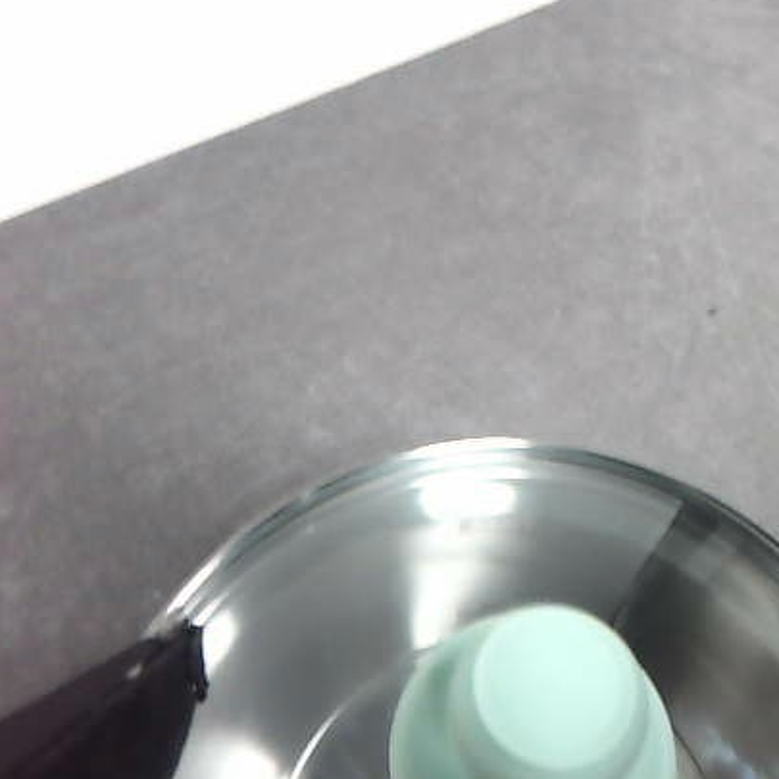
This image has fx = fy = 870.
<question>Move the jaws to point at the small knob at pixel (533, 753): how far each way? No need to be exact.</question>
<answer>Right 0 cm and down 2 cm.</answer>
